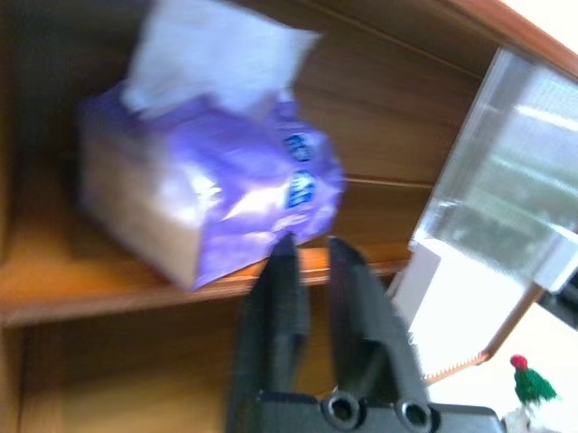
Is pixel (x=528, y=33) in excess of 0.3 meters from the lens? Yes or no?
No.
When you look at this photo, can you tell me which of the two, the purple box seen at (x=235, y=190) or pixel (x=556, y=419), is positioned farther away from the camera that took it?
Pixel (x=556, y=419).
